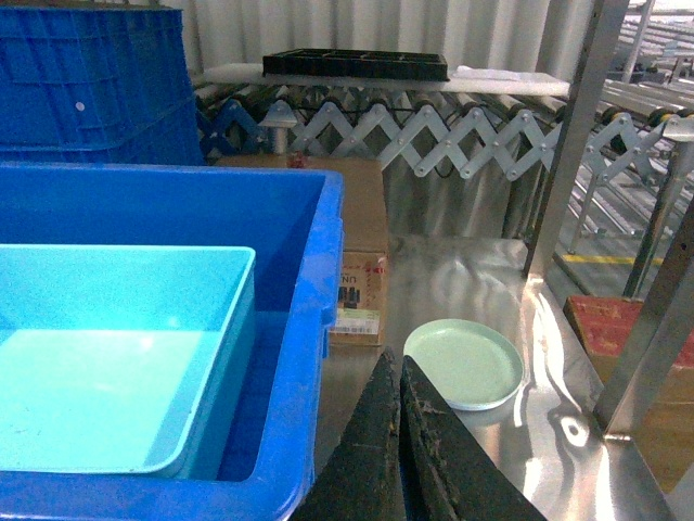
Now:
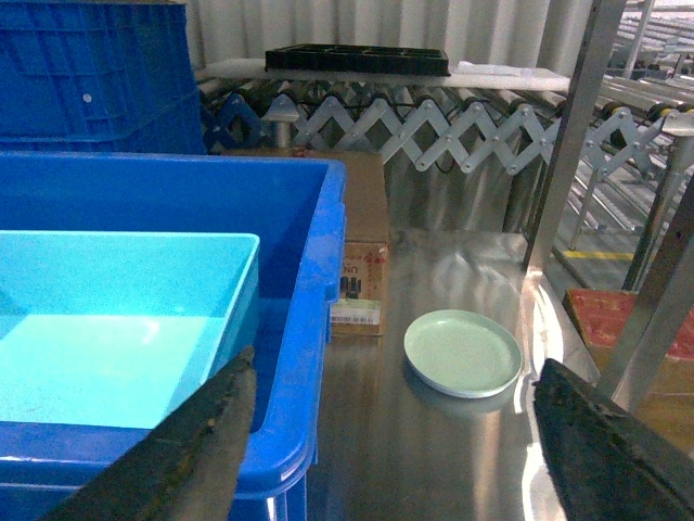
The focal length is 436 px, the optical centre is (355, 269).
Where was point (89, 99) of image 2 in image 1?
[82, 107]
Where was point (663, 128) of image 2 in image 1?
[663, 133]
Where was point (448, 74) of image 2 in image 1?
[447, 79]
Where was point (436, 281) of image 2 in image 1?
[435, 289]
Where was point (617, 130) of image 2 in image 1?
[618, 136]
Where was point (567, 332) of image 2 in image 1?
[568, 341]
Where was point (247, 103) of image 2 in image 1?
[245, 109]
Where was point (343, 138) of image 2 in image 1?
[341, 144]
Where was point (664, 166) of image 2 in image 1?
[665, 171]
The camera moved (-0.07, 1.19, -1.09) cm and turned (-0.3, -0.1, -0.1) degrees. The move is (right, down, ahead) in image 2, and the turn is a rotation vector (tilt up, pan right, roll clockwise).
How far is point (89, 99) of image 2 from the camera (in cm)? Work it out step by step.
In image 1: (82, 107)
Lens distortion: small
Without the rotation = (82, 107) rotated by (0.3, 0.1, 0.1) degrees = (83, 104)
Parallax in x = 83 − 89 = -6 px, too small to triangulate
Depth by eye ≈ 56.8 cm
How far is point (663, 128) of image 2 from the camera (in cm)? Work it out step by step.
In image 1: (663, 133)
Lens distortion: small
Without the rotation = (663, 133) rotated by (0.3, 0.1, 0.1) degrees = (665, 131)
Parallax in y = 131 − 128 = 3 px, too small to triangulate
Depth by eye ≈ 105.6 cm
